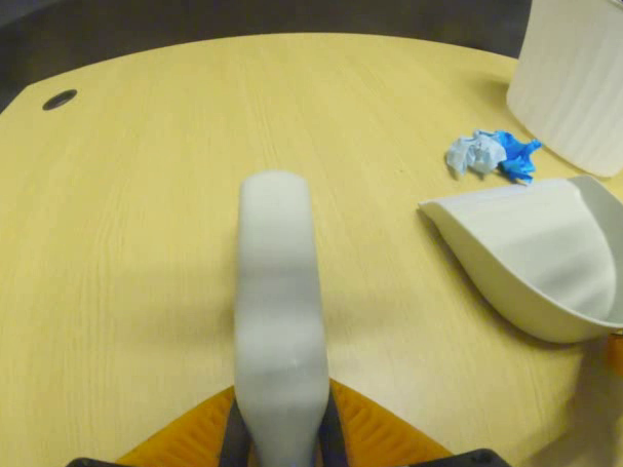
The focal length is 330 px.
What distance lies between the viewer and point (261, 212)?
0.152m

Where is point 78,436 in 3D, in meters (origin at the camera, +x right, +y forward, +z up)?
(-0.132, 0.118, -0.136)

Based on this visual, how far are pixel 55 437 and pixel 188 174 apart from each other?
0.790 ft

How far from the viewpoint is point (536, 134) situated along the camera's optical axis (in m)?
0.318

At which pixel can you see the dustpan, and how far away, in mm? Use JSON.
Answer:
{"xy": [551, 251], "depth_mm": 215}

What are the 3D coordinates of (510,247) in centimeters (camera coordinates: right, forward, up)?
(15.3, 21.9, -1.1)

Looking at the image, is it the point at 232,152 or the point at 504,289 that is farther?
the point at 232,152

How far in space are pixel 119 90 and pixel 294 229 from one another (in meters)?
0.359

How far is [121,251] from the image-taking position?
0.197m

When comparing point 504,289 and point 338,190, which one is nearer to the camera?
point 504,289

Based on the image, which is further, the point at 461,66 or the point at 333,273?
the point at 461,66

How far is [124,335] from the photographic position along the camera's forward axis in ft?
0.536

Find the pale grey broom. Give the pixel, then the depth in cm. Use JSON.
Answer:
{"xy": [277, 298], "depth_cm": 12.8}

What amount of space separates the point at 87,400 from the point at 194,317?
0.303ft

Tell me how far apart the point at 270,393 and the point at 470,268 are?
153 millimetres

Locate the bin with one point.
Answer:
(592, 87)

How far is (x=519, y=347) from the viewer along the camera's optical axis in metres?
0.175

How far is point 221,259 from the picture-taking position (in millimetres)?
202

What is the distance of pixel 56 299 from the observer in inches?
6.68

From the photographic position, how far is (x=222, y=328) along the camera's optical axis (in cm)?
17.4
